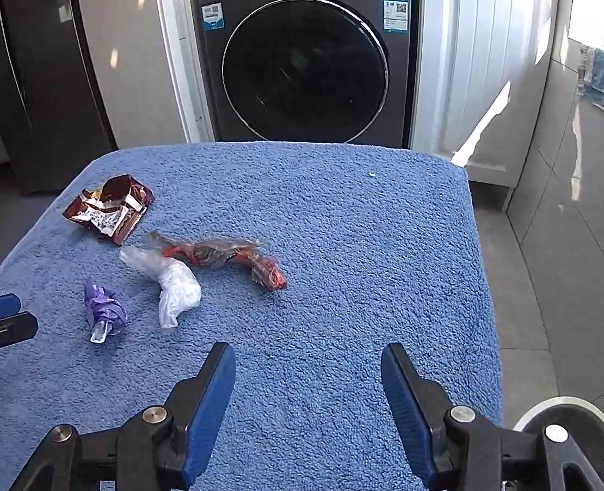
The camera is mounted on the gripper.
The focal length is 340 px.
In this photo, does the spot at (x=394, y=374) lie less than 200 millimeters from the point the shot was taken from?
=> yes
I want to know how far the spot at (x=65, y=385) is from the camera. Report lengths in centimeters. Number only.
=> 21.0
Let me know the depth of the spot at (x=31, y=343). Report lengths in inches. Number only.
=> 9.5
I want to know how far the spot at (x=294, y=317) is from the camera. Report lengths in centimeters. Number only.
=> 25.2
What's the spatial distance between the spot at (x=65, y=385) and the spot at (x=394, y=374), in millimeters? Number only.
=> 265
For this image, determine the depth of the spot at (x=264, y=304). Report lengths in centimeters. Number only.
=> 26.4
